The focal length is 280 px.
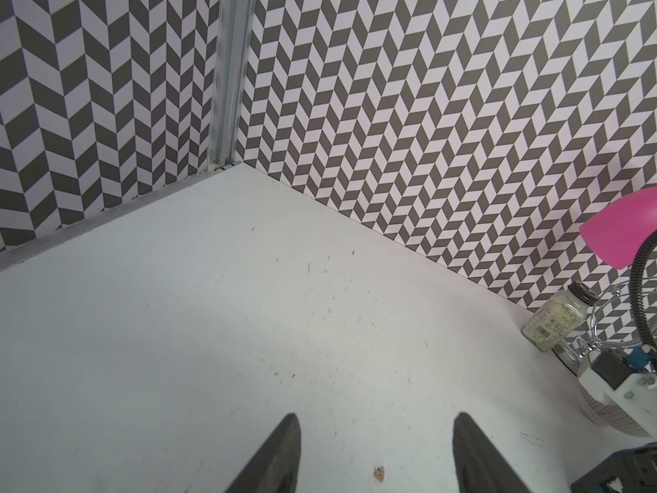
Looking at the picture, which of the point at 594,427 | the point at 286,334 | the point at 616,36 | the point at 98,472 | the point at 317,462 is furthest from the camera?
the point at 616,36

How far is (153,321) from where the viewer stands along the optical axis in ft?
0.837

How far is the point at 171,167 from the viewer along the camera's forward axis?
1.609ft

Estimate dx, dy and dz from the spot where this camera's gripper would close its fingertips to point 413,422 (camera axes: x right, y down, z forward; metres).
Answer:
(0.068, 0.102, 0.157)

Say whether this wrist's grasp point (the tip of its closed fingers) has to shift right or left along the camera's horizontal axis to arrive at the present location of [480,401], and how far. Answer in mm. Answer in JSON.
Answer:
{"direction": "right", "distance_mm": 164}

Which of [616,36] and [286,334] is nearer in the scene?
[286,334]

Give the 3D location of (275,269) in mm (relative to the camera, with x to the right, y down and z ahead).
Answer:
(-61, 30, 352)

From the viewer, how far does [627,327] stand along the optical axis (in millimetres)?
491

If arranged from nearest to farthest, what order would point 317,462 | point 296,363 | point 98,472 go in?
1. point 98,472
2. point 317,462
3. point 296,363

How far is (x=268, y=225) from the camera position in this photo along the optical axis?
422 mm

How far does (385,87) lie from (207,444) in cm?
47.8

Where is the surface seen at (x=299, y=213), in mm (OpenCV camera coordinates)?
(-42, -47, 478)

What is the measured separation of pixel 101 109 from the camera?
35.5 cm

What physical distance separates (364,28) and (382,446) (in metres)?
0.504

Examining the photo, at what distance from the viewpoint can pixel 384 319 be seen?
34.7 cm

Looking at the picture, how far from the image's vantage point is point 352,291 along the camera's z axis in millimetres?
369

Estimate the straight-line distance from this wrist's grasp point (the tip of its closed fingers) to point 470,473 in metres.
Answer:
0.034

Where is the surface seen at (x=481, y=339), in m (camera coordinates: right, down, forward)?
(0.233, 0.132, 0.379)

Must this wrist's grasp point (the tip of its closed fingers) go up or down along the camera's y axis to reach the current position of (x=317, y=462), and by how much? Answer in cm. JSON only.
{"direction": "down", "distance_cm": 9.5}

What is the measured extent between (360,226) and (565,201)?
14.38 inches

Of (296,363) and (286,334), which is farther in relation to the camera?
(286,334)

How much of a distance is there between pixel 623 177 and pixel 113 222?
0.715m

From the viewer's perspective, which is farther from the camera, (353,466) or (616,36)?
(616,36)

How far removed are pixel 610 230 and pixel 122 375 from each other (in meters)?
0.570

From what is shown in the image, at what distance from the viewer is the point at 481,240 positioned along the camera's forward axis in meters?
0.501

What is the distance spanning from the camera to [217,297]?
0.294 metres

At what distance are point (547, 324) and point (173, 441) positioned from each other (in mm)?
499
